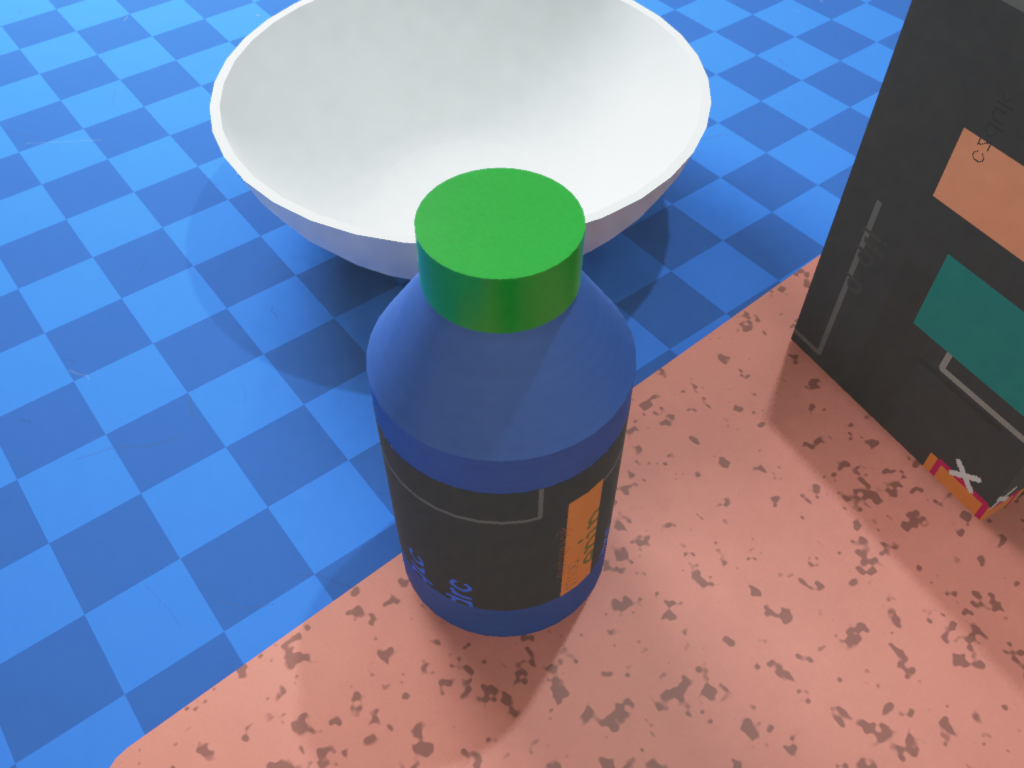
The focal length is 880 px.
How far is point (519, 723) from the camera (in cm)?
20.9
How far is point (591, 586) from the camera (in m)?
0.228
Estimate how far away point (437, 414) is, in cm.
16.3
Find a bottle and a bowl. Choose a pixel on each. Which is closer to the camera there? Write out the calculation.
Bottle: pixel (501, 404), depth ≈ 16.0 cm
Bowl: pixel (452, 108), depth ≈ 35.8 cm
Depths: 16.0 < 35.8
Closer: bottle
